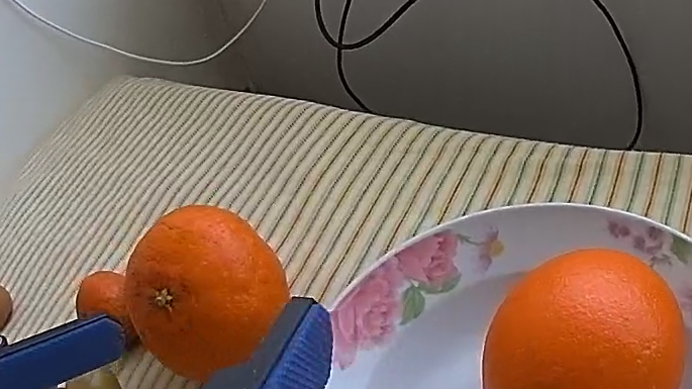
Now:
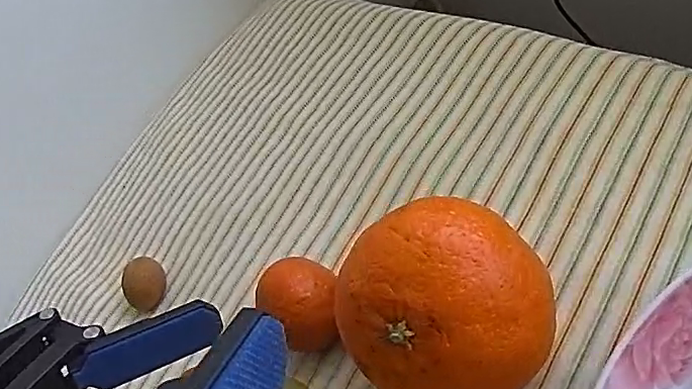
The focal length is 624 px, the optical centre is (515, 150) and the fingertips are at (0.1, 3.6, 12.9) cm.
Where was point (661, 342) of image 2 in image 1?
[362, 311]
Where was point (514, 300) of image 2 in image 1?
[245, 274]
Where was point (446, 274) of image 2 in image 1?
[194, 251]
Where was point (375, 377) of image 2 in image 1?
[152, 343]
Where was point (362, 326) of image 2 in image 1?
[139, 298]
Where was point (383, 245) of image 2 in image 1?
[154, 234]
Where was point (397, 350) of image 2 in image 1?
[162, 312]
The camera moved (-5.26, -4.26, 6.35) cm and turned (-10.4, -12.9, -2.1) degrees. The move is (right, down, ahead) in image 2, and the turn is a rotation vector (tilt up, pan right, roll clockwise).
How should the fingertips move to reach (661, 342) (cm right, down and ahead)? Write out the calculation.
Same point in image 1: (362, 311)
Lens distortion: too large to triangulate
Depth by eye ≈ 18.6 cm
Right of the camera ≈ 4.6 cm
Down from the camera ≈ 6.0 cm
Offset = (right, down, depth) − fingertips = (4.6, 6.0, 18.6) − (0.1, 3.6, 12.9) = (4.5, 2.4, 5.7) cm
Between the fingers? no
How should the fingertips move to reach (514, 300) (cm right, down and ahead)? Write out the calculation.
Same point in image 1: (245, 274)
Lens distortion: large, but it has little effect on this depth
With the camera's turn undone = (245, 274) rotated by (10.4, 12.9, 2.1) degrees = (401, 148)
Parallax in y = 148 − 300 = -152 px
Pixels from centre = 148 − 150 = -2 px
Depth = (focal length × move down − pixels from centre × move ahead) / parallax = (624 × (-4.26) − (-2) × 6.35) / (-152) = (-2658.24 − (-12.7)) / (-152) = -2645.54 / (-152) = 17.4 cm
Right of the camera = (x − centre x) × depth / focal length = (514 − 515) × 17.4 / 624 = 0.0 cm
Down from the camera = (y − centre y) × depth / focal length = (300 − 150) × 17.4 / 624 = 4.2 cm
Offset = (right, down, depth) − fingertips = (0.0, 4.2, 17.4) − (0.1, 3.6, 12.9) = (-0.1, 0.6, 4.5) cm
Between the fingers? no
